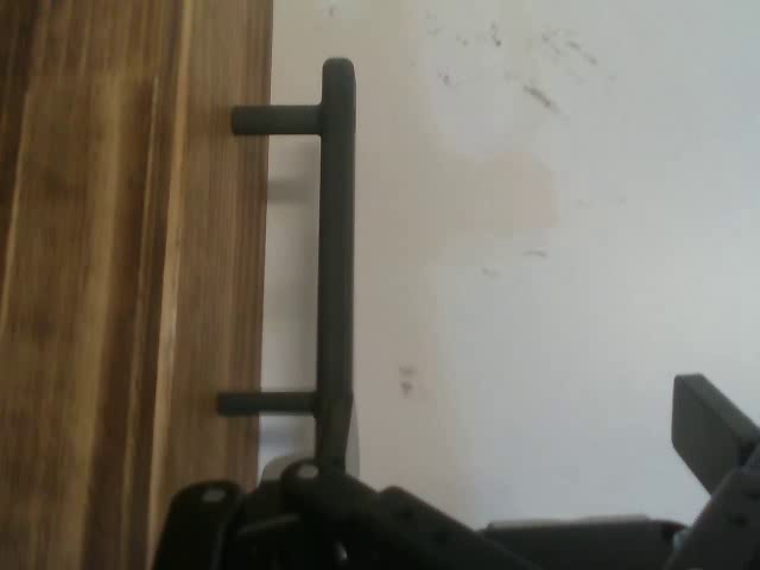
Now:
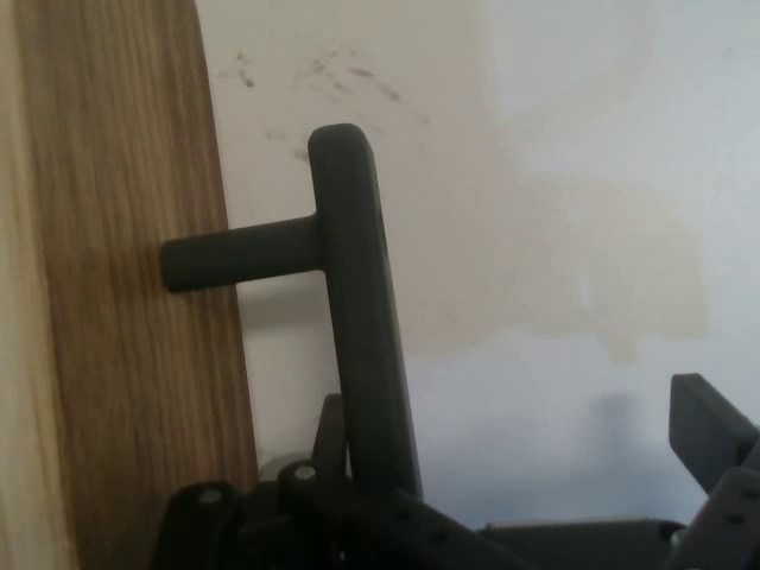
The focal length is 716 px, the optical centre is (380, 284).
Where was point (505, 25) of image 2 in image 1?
[675, 25]
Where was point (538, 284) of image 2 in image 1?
[683, 182]
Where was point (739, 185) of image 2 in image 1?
out of view
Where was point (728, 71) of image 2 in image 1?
out of view
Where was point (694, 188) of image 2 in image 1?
out of view
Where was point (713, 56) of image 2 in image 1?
out of view
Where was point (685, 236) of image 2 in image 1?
out of view
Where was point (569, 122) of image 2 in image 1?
[711, 87]
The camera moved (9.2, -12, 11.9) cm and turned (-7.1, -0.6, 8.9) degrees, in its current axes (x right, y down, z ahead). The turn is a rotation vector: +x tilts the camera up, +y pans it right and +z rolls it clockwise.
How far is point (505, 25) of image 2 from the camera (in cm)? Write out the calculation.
Match in image 1: (675, 25)
Lens distortion: small
With the camera's turn undone = (675, 25) rotated by (7.1, 0.6, -8.9) degrees = (648, -129)
Shift in y = -129 − 25 = -154 px
Pixels from centre = -129 − 284 = -413 px
Depth = (focal length × move down − pixels from centre × move ahead) / shift = (716 × (-12) − (-413) × 11.9) / (-154) = (-8592 − (-4914.7)) / (-154) = -3677.3 / (-154) = 23.9 cm
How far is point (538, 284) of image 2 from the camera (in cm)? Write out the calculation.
Match in image 1: (683, 182)
Lens distortion: small
With the camera's turn undone = (683, 182) rotated by (7.1, 0.6, -8.9) degrees = (674, 41)
Shift in y = 41 − 284 = -243 px
Pixels from centre = 41 − 284 = -243 px
Depth = (focal length × move down − pixels from centre × move ahead) / shift = (716 × (-12) − (-243) × 11.9) / (-243) = (-8592 − (-2891.7)) / (-243) = -5700.3 / (-243) = 23.5 cm
